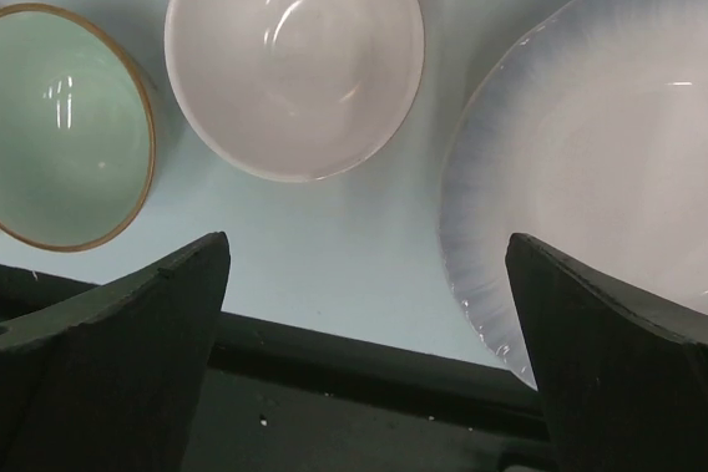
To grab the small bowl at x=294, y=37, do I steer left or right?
Should be left.
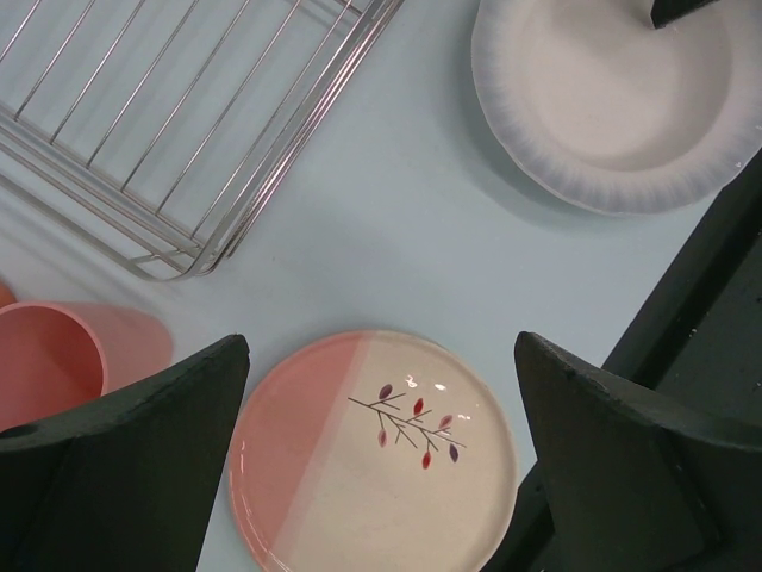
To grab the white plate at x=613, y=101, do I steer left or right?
Should be right.
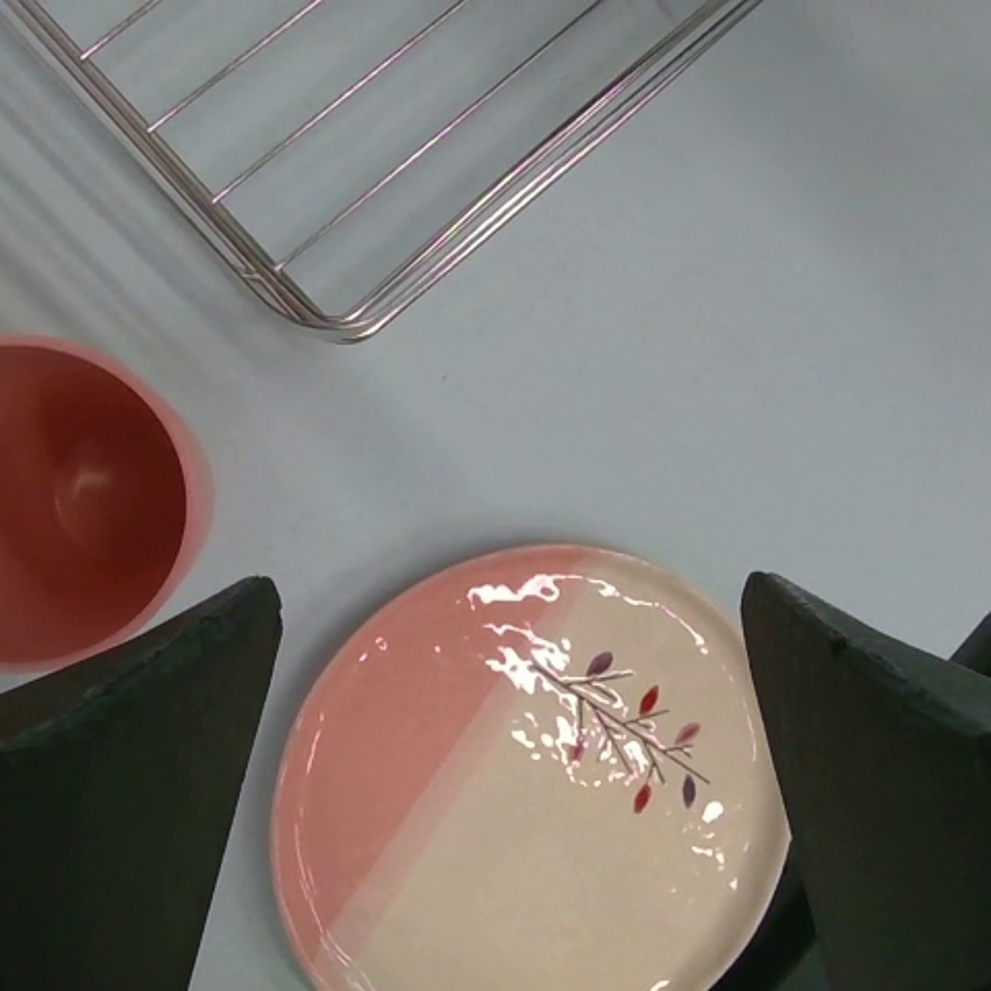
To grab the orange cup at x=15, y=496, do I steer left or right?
Should be left.
